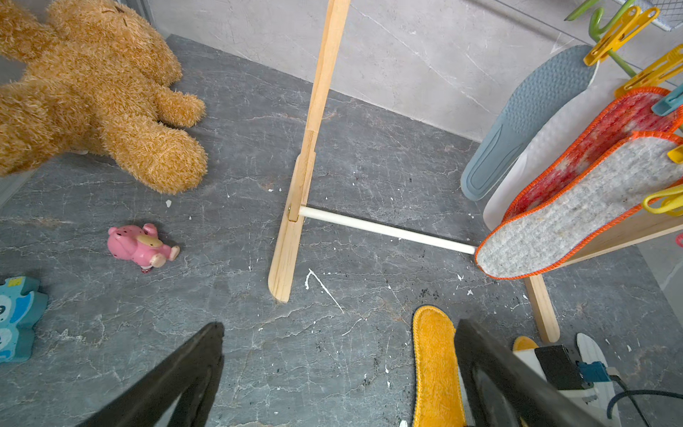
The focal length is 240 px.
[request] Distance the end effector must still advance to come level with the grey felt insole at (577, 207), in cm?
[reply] about 17.3 cm
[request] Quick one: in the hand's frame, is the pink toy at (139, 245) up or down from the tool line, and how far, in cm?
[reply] down 6.2 cm
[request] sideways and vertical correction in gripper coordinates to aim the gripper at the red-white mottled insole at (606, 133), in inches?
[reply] right 11.1 in and up 1.4 in
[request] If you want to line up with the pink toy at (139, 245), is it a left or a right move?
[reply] left
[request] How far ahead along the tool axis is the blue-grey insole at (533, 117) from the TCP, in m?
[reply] about 0.289 m
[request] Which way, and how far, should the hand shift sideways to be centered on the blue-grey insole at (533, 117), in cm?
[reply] right 27.2 cm
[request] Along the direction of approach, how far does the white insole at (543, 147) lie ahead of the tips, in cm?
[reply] about 25.3 cm
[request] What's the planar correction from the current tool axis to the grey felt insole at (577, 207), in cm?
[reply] right 26.4 cm and down 3.5 cm
